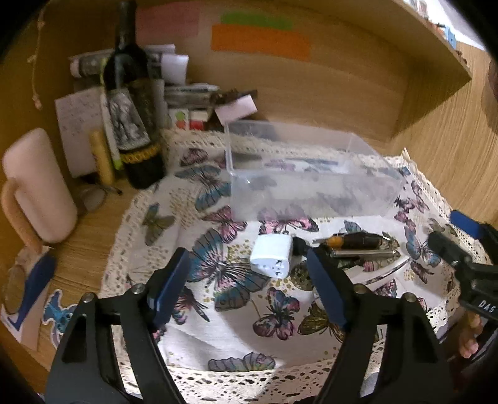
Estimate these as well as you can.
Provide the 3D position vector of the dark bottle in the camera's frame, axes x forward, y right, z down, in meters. (0.165, -0.149, -0.145)
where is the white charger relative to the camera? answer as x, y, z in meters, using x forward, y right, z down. (0.164, 0.020, 0.044)
